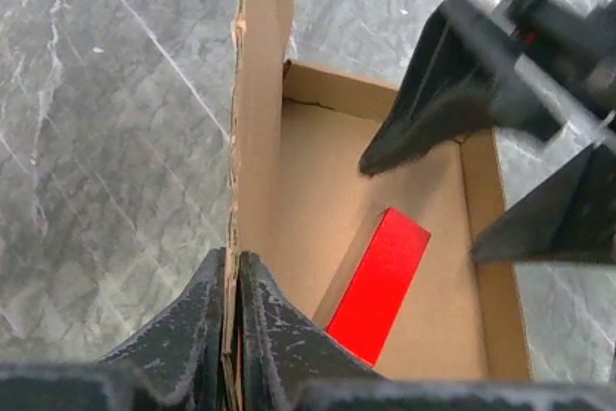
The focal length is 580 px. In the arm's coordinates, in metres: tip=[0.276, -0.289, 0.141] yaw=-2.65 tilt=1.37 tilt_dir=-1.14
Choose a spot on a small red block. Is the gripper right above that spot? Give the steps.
Small red block: at (368, 308)
Spot straight below the gripper: (168, 369)
Offset right in the picture ≈ 0.096 m
Offset up in the picture ≈ 0.034 m
Picture right, in the arm's axes = (cos(yaw), sin(yaw)) = (cos(-2.65), sin(-2.65)) = (-0.882, -0.472)
Picture up, in the arm's axes = (-sin(yaw), cos(yaw)) = (0.472, -0.882)
Move = offset right × picture right + offset up × picture up = 0.096 × (-0.882, -0.472) + 0.034 × (0.472, -0.882) = (-0.069, -0.075) m
Target = tip + move = (0.276, -0.289) + (-0.069, -0.075) = (0.207, -0.364) m
Length of the move = √((-0.069)² + (-0.075)²) = 0.102 m
Lined up (within 0.02 m)? 0.102 ≥ 0.02, so no
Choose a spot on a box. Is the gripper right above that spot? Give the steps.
Box: at (306, 120)
Spot straight below the gripper: (168, 369)
Offset right in the picture ≈ 0.071 m
Offset up in the picture ≈ 0.147 m
Picture right, in the arm's axes = (cos(yaw), sin(yaw)) = (cos(-2.65), sin(-2.65)) = (-0.882, -0.472)
Picture up, in the arm's axes = (-sin(yaw), cos(yaw)) = (0.472, -0.882)
Move = offset right × picture right + offset up × picture up = 0.071 × (-0.882, -0.472) + 0.147 × (0.472, -0.882) = (0.007, -0.163) m
Target = tip + move = (0.276, -0.289) + (0.007, -0.163) = (0.283, -0.452) m
Length of the move = √(0.007² + (-0.163)²) = 0.163 m
Lined up (within 0.02 m)? 0.163 ≥ 0.02, so no
